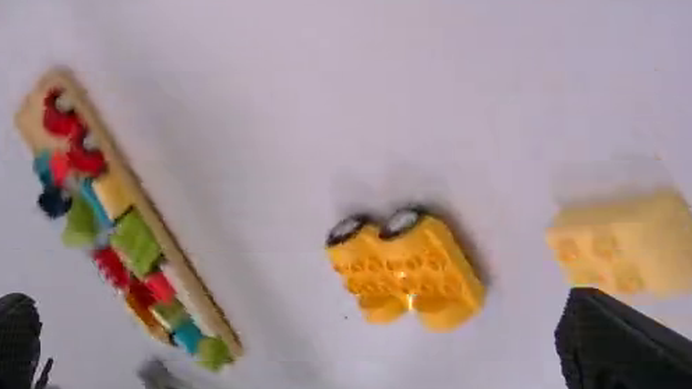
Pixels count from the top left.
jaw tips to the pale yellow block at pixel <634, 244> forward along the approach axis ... 9.4 cm.
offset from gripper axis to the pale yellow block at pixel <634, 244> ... Right: 12.5 cm; down: 5.8 cm.
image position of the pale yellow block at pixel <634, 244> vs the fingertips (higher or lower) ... Higher.
